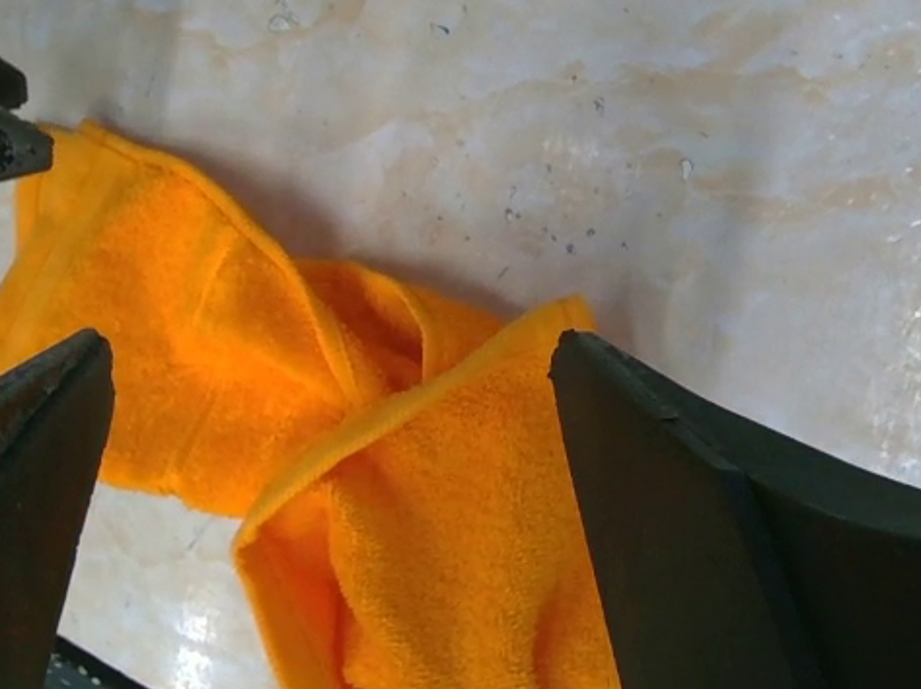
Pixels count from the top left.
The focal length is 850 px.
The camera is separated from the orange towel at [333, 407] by 257 millimetres.
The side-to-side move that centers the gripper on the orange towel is 4 millimetres to the left.
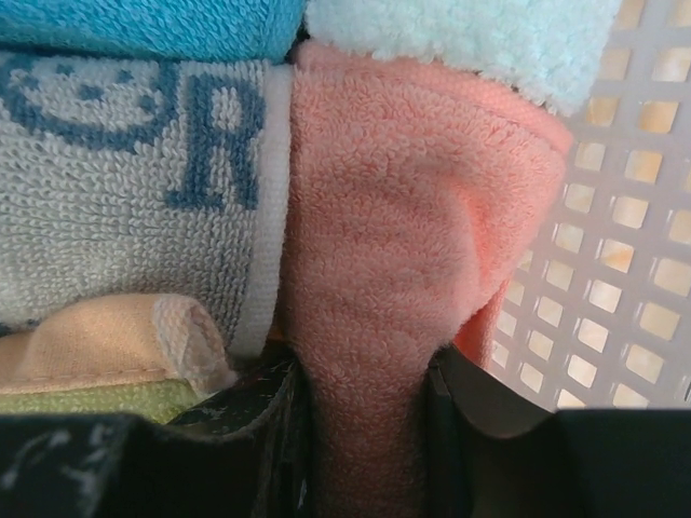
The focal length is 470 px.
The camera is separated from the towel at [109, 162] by 69 millimetres.
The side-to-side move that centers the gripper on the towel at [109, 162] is 38 millimetres to the left.
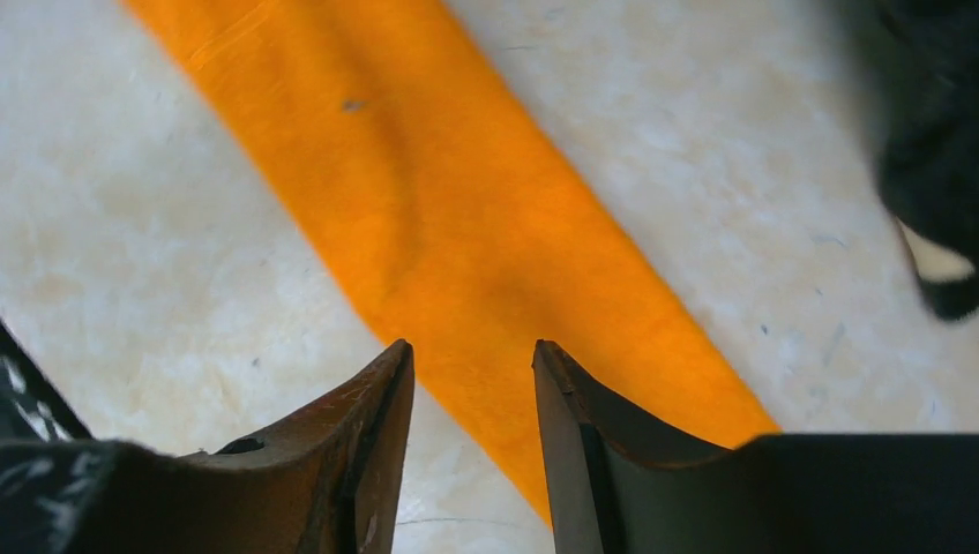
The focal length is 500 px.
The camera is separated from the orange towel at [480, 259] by 244 millimetres.
